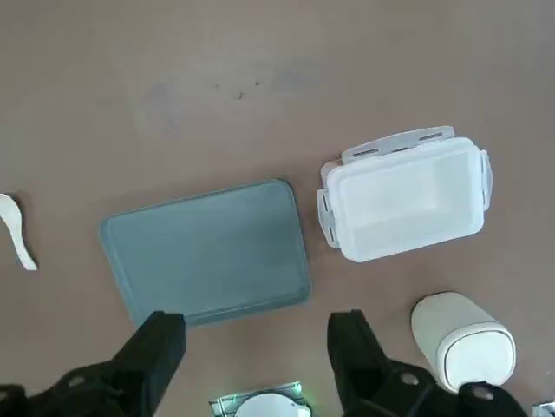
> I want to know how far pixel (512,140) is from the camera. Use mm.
602 mm
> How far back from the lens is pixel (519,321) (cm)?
71.1 cm
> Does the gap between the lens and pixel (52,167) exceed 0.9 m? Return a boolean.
false
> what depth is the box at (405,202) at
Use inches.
24.3 in
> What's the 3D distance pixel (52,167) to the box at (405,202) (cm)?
62.5 cm
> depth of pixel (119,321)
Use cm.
65.4 cm
